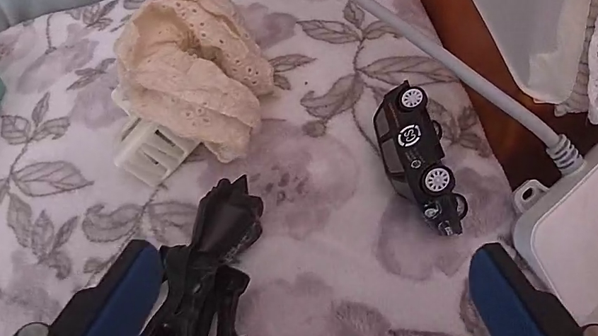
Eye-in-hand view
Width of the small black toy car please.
25 mm.
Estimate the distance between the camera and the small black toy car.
184 mm.
